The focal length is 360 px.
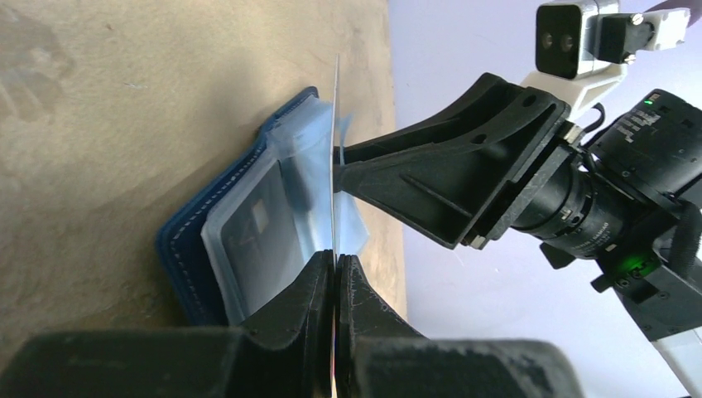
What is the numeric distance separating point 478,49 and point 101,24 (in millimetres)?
548

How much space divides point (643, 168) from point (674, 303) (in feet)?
0.308

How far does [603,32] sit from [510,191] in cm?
9.7

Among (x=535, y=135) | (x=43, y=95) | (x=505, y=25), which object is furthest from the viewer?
(x=505, y=25)

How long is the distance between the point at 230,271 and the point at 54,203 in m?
0.052

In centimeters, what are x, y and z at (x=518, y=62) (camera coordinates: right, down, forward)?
(24.5, -20.7, 53.3)

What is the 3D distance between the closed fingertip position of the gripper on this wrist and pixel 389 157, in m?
0.067

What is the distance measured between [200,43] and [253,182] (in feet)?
0.171

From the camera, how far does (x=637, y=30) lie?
0.186 meters

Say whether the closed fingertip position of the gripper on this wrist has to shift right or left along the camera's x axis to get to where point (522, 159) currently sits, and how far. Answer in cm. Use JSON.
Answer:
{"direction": "right", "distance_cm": 9.5}

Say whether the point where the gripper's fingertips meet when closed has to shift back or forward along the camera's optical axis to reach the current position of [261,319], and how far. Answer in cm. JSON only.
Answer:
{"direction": "back", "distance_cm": 7.0}

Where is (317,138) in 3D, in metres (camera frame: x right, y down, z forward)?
(-0.018, -0.030, 0.173)

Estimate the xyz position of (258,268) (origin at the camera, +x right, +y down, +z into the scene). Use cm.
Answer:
(-3.7, 2.6, 13.8)

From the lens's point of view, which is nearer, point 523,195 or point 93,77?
point 93,77

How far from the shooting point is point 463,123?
0.737 ft

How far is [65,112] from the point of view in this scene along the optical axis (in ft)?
0.265

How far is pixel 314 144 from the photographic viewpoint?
0.171m

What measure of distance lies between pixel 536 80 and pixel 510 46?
354 millimetres

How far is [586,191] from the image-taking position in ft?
0.708

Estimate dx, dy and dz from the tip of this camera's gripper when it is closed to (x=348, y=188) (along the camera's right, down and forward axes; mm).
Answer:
(3, -31, 47)

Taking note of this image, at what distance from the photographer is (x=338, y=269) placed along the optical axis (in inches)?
4.69

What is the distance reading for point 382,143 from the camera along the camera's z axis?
0.222 metres

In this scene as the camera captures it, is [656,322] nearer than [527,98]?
No

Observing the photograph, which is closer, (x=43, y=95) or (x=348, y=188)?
(x=43, y=95)

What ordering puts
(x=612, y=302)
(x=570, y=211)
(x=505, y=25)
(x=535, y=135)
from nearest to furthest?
(x=535, y=135), (x=570, y=211), (x=505, y=25), (x=612, y=302)

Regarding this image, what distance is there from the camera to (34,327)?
0.075m

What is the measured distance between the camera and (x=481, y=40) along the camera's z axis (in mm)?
535
